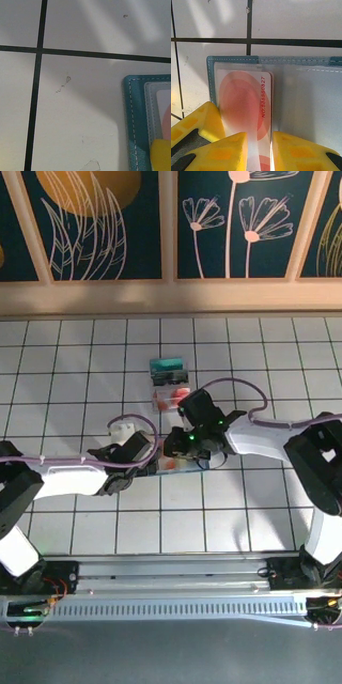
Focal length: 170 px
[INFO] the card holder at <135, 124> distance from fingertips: 1.7 in
